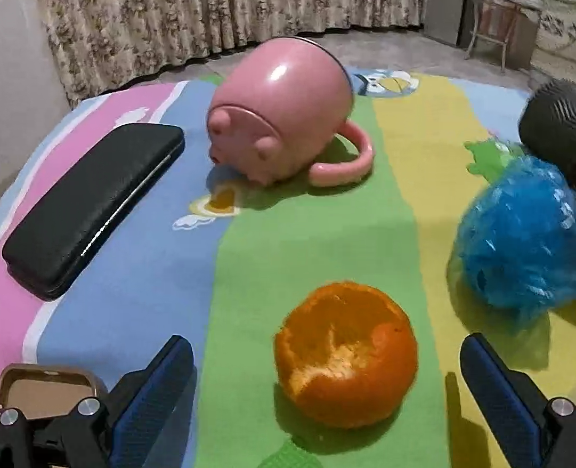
(1) Is the point at (274, 110) more distant from the camera than 10 centimeters?
Solution: yep
(2) Say how far the point at (429, 390) is from the point at (317, 195). Tell me briefly.
Solution: Best guess: 11.7 centimeters.
(3) is the point at (429, 390) nearer to camera compared to the point at (386, 22)
Solution: yep
(4) For the log: distance between the point at (319, 126) and the point at (274, 110)? Tell me briefly.
Solution: About 2.9 centimeters.
(5) Estimate how far from the lens the point at (317, 195) is. Tell me briefly.
Solution: Approximately 18.3 centimeters.
